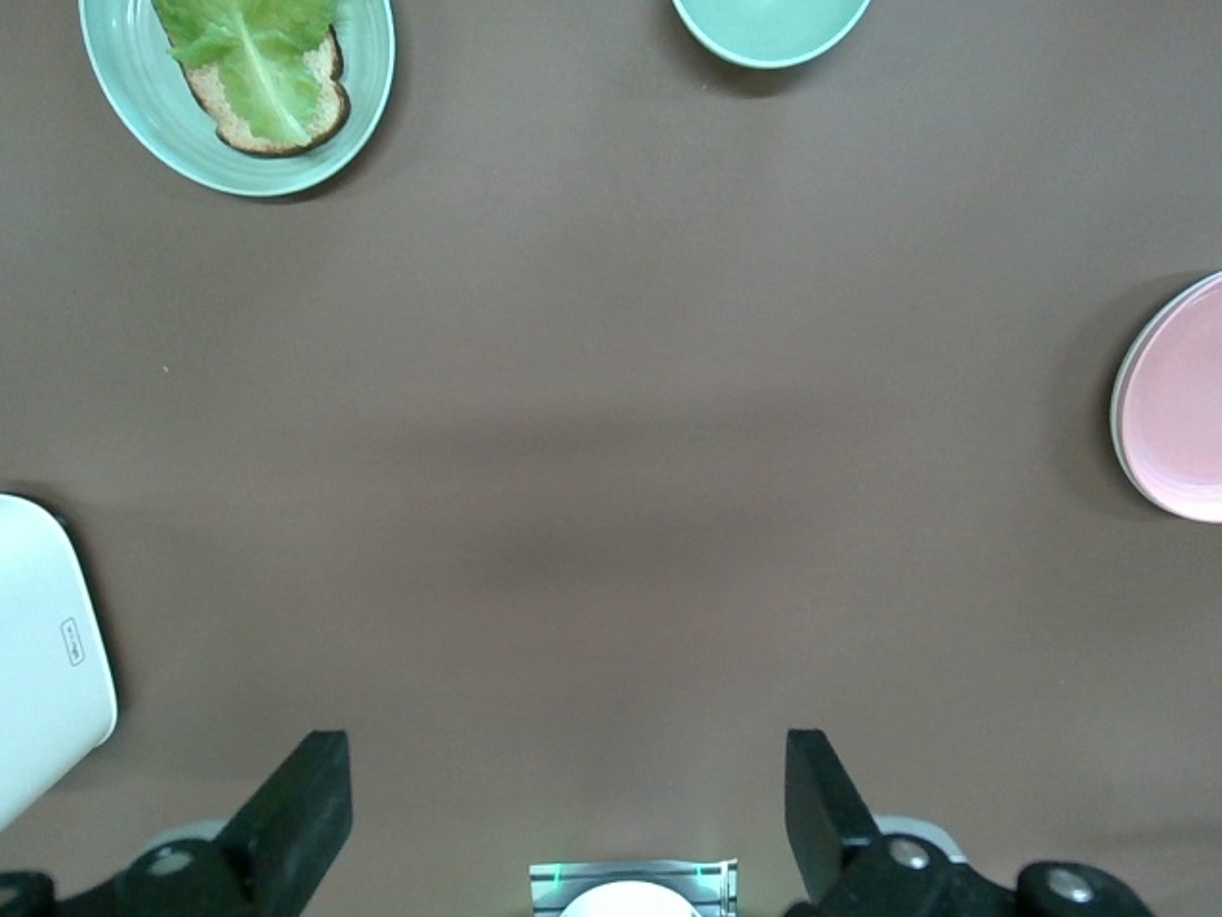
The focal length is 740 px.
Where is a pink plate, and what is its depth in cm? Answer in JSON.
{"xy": [1173, 400], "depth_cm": 56.3}
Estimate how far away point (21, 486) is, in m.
0.581
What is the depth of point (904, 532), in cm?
59.8
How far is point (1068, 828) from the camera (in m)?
0.680
